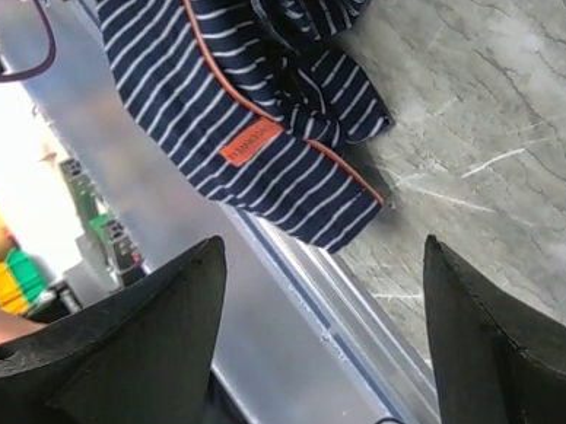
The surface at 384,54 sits 19.1 centimeters from the camera.
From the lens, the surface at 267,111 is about 20.1 centimeters away.
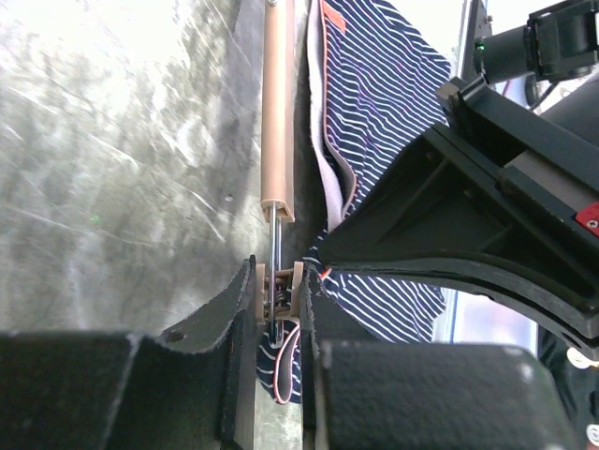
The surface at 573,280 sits 10.8 centimeters from the camera.
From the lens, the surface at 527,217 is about 11.9 centimeters away.
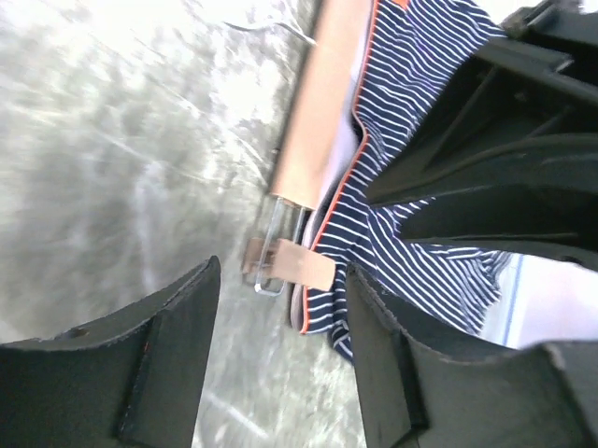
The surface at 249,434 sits 20.3 centimeters from the camera.
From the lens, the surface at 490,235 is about 15.9 centimeters away.
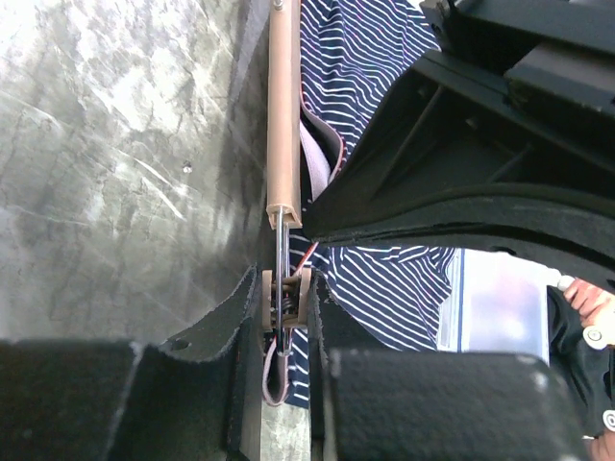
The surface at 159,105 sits 15.9 centimeters from the camera.
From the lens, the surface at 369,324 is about 25.6 centimeters away.
